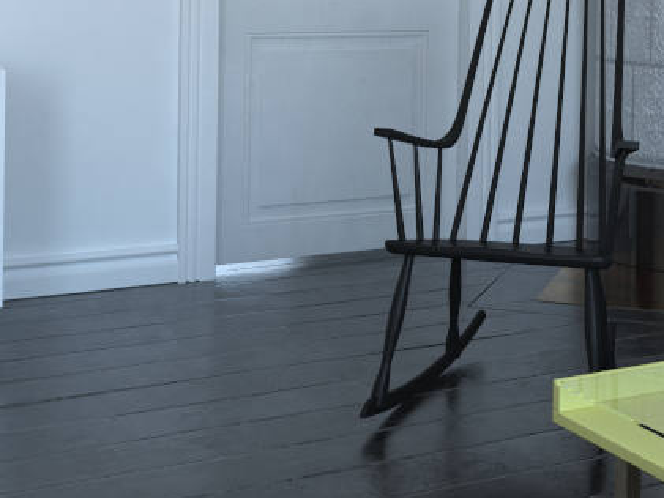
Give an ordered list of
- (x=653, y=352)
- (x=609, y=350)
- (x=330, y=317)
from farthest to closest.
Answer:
(x=330, y=317) → (x=653, y=352) → (x=609, y=350)

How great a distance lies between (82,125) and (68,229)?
0.32 meters

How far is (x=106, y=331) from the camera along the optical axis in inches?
156

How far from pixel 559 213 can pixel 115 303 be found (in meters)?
1.69

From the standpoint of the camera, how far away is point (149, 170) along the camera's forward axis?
441cm

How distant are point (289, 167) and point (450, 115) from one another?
628mm

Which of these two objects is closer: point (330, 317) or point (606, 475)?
point (606, 475)

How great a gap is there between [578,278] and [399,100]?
857 mm

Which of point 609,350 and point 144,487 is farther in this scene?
point 609,350

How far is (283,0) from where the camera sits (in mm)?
4535

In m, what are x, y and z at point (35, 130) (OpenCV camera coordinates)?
(-0.88, -0.36, 4.23)

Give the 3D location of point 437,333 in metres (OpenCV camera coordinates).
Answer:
(0.29, 0.23, 3.93)

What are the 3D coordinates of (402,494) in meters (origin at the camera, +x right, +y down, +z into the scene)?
(0.14, 0.46, 2.83)

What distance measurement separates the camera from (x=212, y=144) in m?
4.44

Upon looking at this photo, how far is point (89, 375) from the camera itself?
11.7 ft

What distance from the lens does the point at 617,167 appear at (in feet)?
10.4

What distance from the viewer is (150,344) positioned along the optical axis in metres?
3.84

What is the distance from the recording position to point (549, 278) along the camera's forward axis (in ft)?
14.9

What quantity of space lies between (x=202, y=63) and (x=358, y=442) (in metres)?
1.67

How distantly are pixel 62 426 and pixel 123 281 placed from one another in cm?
123

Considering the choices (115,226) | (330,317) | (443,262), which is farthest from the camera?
(443,262)

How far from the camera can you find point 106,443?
312 centimetres

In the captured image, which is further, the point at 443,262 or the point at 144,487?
the point at 443,262
